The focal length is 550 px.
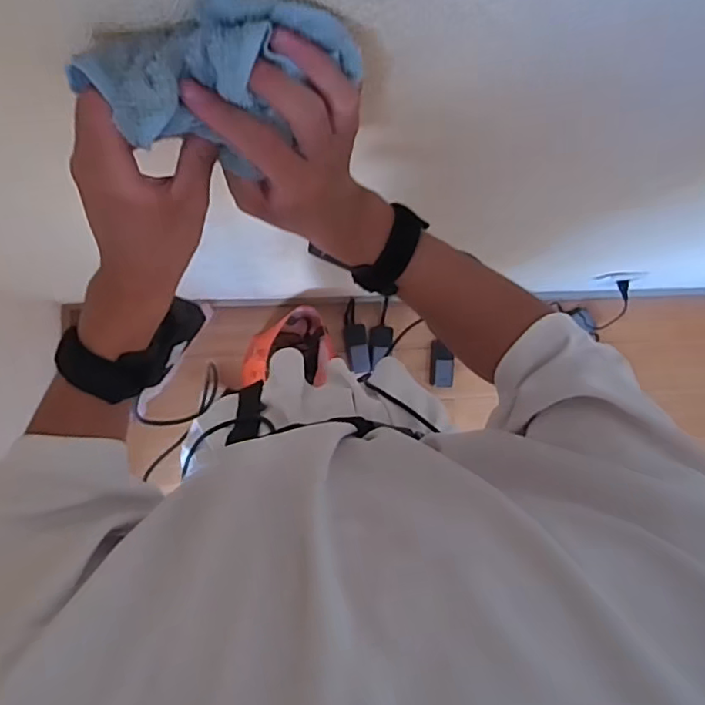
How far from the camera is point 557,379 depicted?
379 mm

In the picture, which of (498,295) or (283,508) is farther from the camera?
(498,295)

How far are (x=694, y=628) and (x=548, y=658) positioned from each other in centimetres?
6.1

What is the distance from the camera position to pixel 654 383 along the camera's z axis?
6.280 ft

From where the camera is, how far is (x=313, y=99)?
0.27 metres

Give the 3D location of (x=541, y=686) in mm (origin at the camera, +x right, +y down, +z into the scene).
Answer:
(71, 125, 208)

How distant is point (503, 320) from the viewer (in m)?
0.41

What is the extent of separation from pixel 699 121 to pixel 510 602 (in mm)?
1068

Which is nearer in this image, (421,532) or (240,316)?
(421,532)

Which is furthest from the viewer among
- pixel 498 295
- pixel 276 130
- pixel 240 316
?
pixel 240 316

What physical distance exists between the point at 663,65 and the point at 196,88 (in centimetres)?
102.9

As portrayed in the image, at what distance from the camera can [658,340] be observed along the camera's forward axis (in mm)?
1795

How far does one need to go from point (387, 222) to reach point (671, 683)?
296 millimetres

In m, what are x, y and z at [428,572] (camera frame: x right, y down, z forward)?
(0.036, 0.104, 0.262)

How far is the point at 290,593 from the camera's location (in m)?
0.25

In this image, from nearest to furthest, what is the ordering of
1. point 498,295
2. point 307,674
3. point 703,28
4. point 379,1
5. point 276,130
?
1. point 307,674
2. point 379,1
3. point 276,130
4. point 498,295
5. point 703,28

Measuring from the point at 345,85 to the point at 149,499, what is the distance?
28.7 centimetres

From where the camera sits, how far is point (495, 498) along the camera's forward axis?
0.30 meters

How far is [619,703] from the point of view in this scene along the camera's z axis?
199 mm

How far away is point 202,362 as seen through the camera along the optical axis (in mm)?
1483

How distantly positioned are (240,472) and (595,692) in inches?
10.01

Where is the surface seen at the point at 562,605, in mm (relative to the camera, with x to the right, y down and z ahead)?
(89, 107, 235)

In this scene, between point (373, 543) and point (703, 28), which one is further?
point (703, 28)
